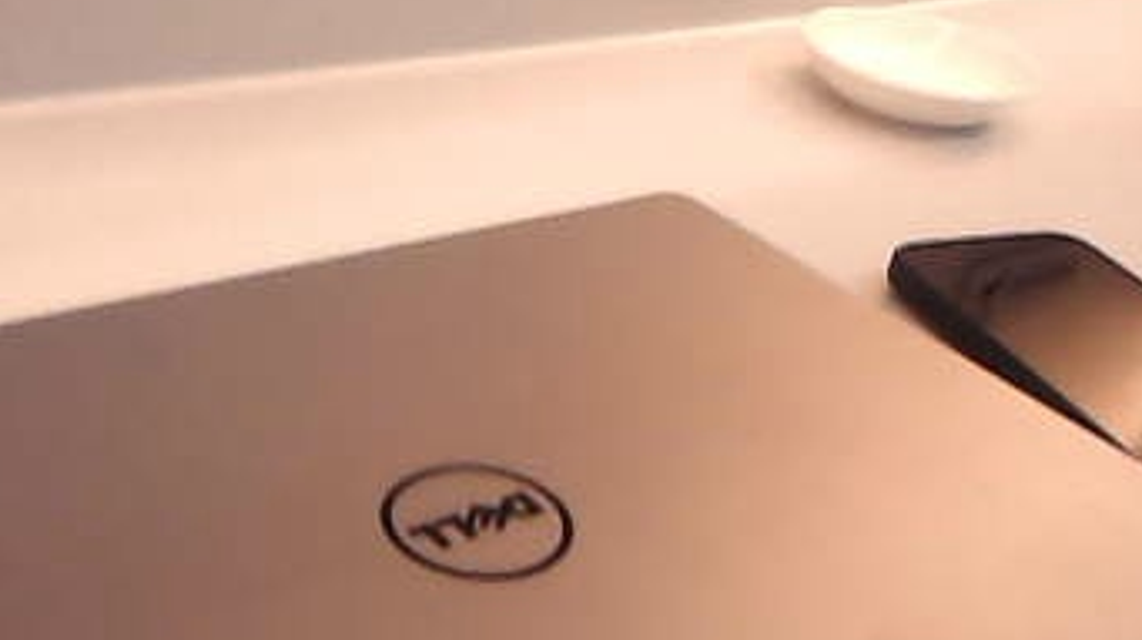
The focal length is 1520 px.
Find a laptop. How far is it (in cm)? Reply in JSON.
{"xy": [678, 601], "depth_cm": 30.5}
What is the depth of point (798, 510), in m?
0.337
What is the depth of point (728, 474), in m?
0.346
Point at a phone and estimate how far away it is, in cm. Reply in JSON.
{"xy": [1043, 309], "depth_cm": 46.9}
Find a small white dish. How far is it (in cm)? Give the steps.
Position in the image: (909, 65)
Endpoints: (805, 38), (1026, 93)
Apparent size = √((1026 − 805)² + (93 − 38)²) = 228 px
True size ≈ 9.3 cm
Distance = focal length × true size ÷ apparent size = 1520 × 9.3 ÷ 228 = 62.0 cm
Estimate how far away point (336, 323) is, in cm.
37.2
